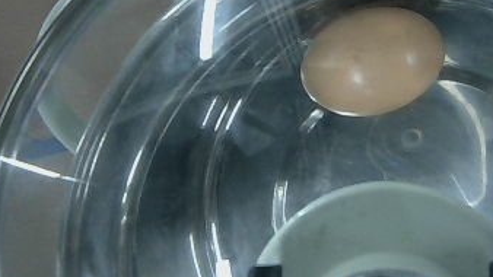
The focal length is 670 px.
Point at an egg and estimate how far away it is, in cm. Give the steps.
Pixel: (371, 60)
Edge pixels: (302, 61), (445, 61)
Apparent size = 445 - 302 = 143 px
True size ~ 5.7 cm
Distance = focal length * true size / apparent size = 670 * 5.7 / 143 = 26.7 cm
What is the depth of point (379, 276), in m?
0.143
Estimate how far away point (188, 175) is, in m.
0.260
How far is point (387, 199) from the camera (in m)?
0.164
